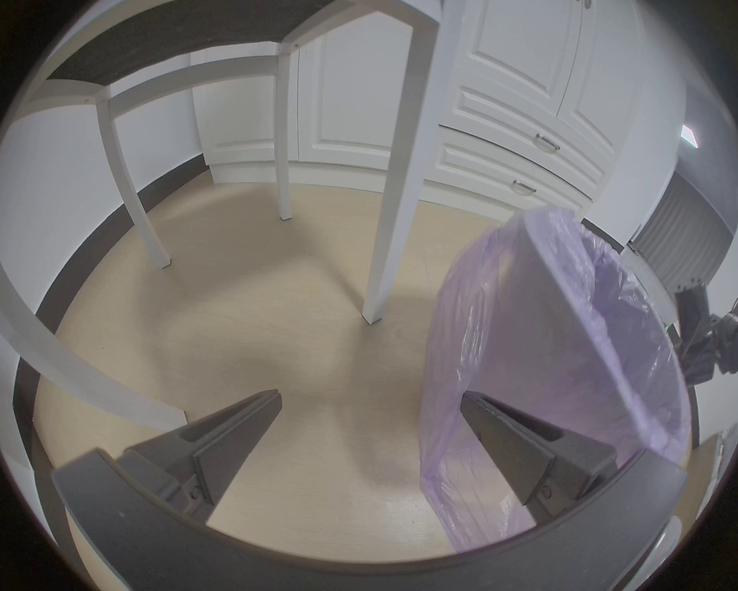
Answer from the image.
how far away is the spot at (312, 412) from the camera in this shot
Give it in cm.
The spot at (312, 412) sits 22.7 cm from the camera.

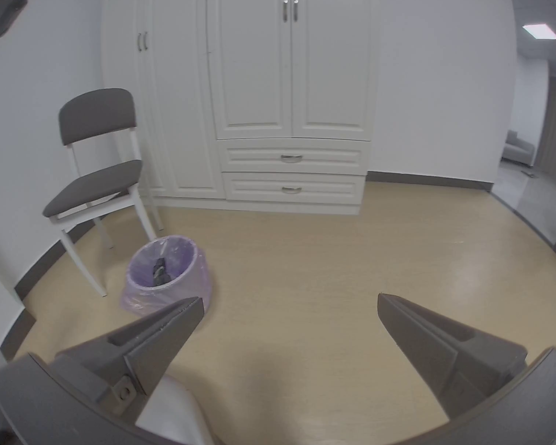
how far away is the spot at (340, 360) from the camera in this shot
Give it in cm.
The spot at (340, 360) sits 48.0 cm from the camera.

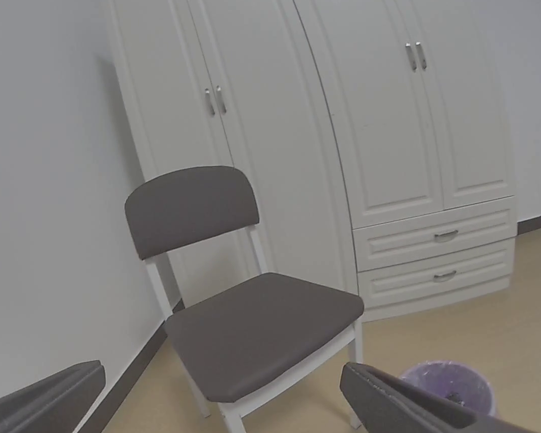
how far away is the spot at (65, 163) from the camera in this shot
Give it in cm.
The spot at (65, 163) sits 83.0 cm from the camera.

